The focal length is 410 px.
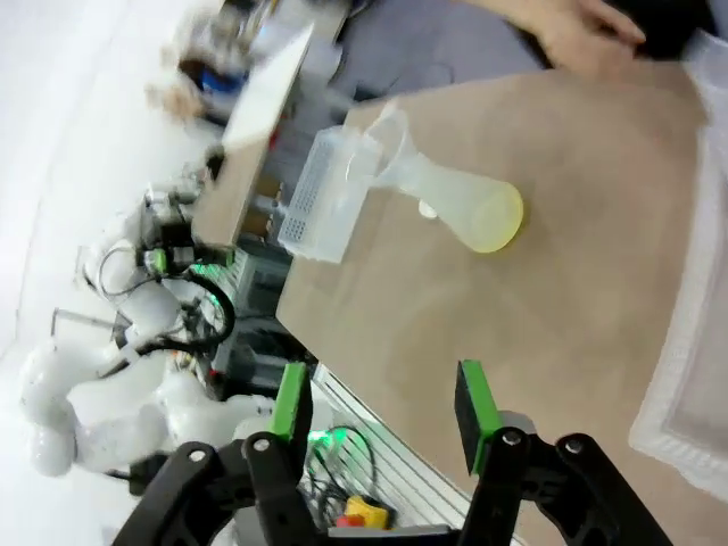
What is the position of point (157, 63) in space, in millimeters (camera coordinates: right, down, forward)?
(-2086, -2182, 3357)

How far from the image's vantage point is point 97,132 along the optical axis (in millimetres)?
3262

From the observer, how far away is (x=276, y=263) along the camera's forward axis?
208.6 cm

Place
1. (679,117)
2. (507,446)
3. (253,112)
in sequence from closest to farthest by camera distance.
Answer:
(507,446)
(679,117)
(253,112)

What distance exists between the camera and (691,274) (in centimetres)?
28.6

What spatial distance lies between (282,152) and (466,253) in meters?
2.635

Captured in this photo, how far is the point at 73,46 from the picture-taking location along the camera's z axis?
2.848m

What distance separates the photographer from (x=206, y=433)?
730 mm

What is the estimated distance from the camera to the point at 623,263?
0.381 metres

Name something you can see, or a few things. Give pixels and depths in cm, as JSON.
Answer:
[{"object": "flask", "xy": [455, 193], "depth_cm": 46.2}]

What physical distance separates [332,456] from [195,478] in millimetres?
889

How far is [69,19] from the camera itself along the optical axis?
2727 millimetres

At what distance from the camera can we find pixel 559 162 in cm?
47.6

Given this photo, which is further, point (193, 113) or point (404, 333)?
point (193, 113)

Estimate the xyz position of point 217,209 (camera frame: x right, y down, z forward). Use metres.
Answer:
(-0.784, -0.376, 2.070)

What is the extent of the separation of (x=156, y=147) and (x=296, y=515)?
170.25 inches

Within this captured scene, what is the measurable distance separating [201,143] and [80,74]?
1.550 m

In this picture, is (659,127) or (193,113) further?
(193,113)
